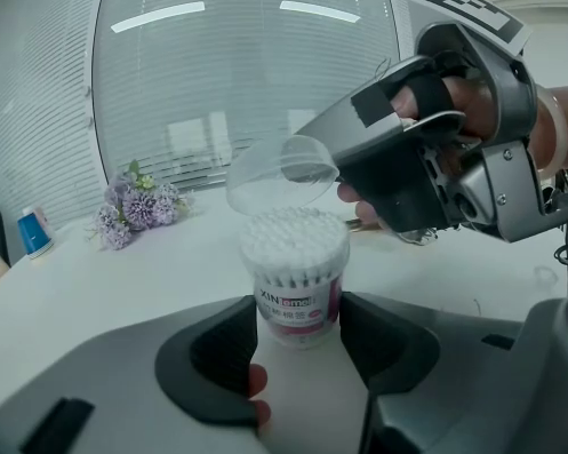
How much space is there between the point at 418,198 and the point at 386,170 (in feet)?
0.095

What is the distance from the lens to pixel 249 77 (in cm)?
37.0

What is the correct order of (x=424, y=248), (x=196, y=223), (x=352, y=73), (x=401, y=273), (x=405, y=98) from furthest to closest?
(x=352, y=73), (x=196, y=223), (x=424, y=248), (x=401, y=273), (x=405, y=98)

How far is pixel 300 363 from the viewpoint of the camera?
0.088 metres

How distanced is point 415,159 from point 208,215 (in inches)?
12.09

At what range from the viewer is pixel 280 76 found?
38.3 centimetres

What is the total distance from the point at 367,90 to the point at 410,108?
0.075 ft

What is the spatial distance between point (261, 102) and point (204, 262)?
447 mm

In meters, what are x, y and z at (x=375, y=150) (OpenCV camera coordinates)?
(0.047, -0.039, 0.077)

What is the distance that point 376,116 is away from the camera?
6.5 cm

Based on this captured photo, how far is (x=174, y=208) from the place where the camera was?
0.269 m

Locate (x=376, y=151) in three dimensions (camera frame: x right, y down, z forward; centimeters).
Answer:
(4.8, -3.9, 7.8)

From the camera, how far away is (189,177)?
45.9 centimetres

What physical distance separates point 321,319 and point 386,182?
0.294ft

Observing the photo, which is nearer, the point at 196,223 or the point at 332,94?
the point at 196,223

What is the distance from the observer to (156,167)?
42.1 centimetres

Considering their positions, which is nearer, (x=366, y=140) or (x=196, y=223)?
(x=366, y=140)

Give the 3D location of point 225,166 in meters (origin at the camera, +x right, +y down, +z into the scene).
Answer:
(-0.170, -0.173, 0.469)

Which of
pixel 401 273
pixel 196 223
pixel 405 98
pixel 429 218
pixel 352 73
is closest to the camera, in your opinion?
pixel 405 98

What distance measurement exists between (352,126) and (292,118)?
460mm

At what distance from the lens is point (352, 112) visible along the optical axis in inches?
2.77

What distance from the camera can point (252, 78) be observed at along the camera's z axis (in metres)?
0.372

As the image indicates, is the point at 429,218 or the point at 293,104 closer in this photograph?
the point at 429,218
